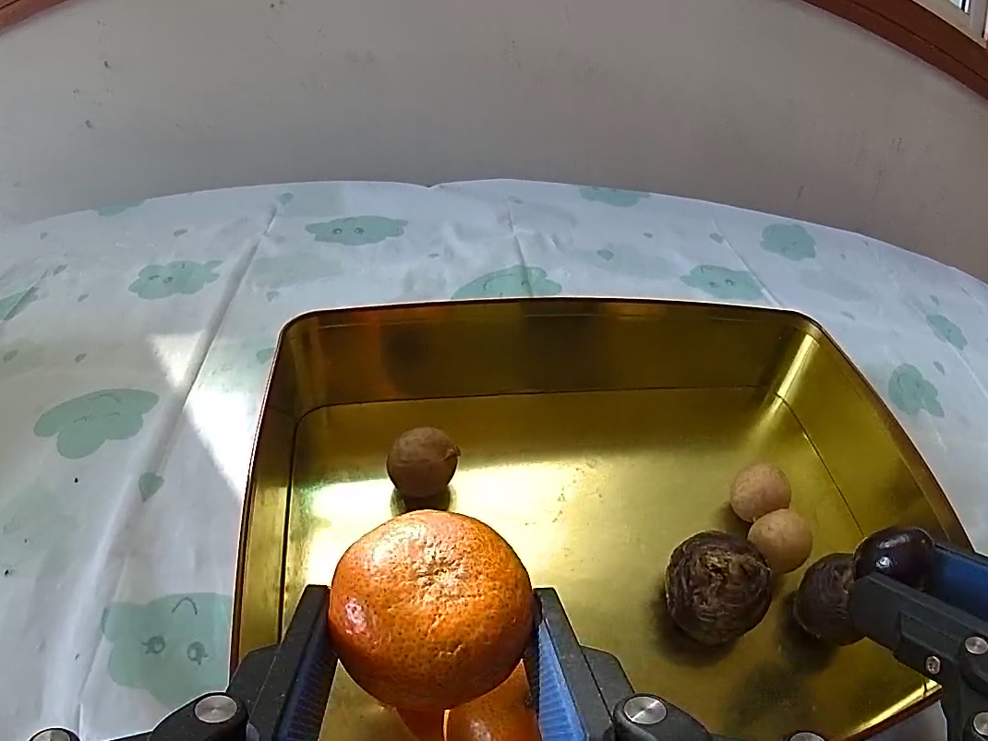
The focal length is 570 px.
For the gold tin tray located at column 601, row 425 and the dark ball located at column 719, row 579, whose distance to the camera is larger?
the gold tin tray
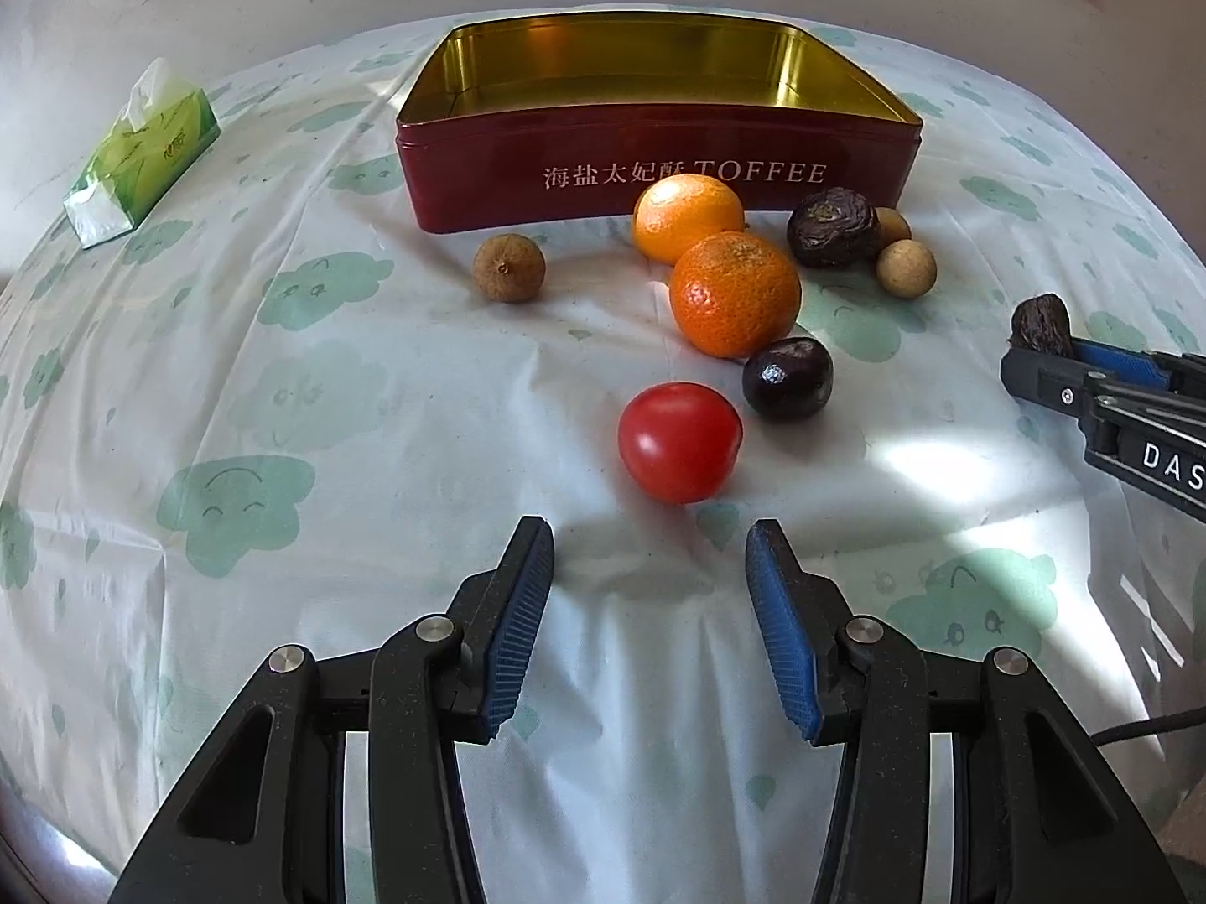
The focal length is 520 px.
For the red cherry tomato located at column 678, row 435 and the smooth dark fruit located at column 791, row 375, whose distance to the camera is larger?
the smooth dark fruit
